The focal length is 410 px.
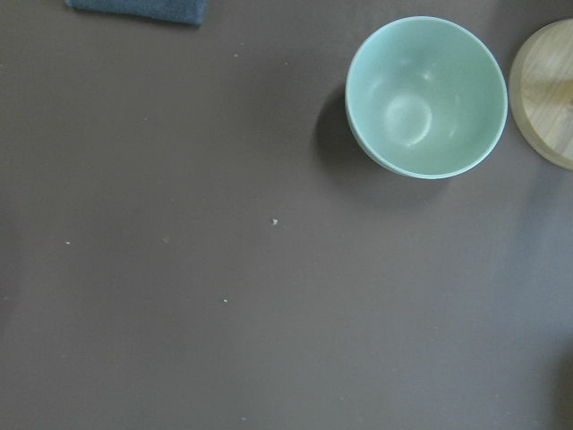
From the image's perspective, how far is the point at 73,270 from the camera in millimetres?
356

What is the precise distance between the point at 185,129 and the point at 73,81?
0.351 ft

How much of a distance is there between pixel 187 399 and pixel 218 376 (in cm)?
3.2

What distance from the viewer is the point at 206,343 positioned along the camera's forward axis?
1.182 ft

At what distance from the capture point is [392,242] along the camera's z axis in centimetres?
38.0

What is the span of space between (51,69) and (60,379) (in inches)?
10.61

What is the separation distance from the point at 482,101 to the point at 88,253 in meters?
0.362

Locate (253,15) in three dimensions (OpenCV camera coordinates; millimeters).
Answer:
(-31, -184, 385)

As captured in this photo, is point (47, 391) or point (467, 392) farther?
point (467, 392)

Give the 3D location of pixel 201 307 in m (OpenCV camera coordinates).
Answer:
(-0.075, 0.082, 0.362)

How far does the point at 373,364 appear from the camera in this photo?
1.214 ft

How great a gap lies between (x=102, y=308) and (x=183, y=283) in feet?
0.235

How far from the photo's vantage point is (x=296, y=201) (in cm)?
37.6

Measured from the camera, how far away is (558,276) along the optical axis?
15.33 inches

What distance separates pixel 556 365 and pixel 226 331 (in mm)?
306

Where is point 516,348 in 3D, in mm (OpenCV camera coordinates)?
(211, 125, 381)

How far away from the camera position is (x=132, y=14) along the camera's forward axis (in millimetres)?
376

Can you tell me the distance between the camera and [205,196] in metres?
0.370

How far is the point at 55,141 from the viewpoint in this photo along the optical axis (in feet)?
1.191
